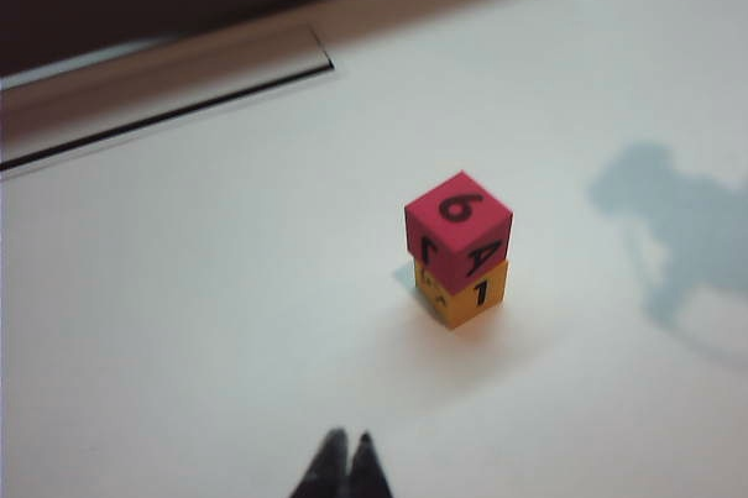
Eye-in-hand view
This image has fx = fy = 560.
Q1. Checking alignment with the red foam letter block near (458, 223): does the arm go left or right? Reply in plain English.
A1. For the red foam letter block near (458, 223), it's right.

Q2. Project the fingertip-to-red foam letter block near (458, 223) vector onto the approach axis: how long is it, in centimeters? Reply in plain English.
A2. About 25.0 cm.

